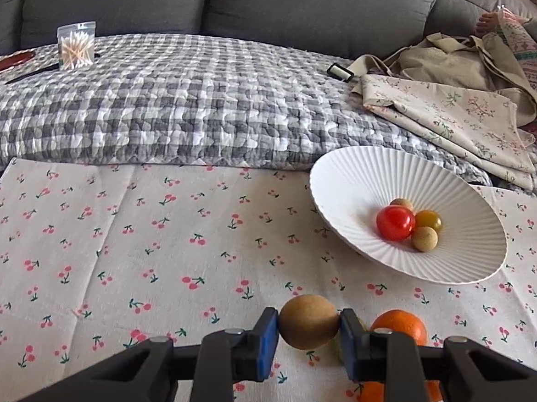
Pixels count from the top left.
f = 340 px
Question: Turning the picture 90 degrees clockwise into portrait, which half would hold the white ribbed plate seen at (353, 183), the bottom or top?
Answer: bottom

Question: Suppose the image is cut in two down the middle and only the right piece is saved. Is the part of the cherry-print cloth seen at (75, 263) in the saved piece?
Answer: no

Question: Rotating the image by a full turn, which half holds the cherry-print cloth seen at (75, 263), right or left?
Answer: left

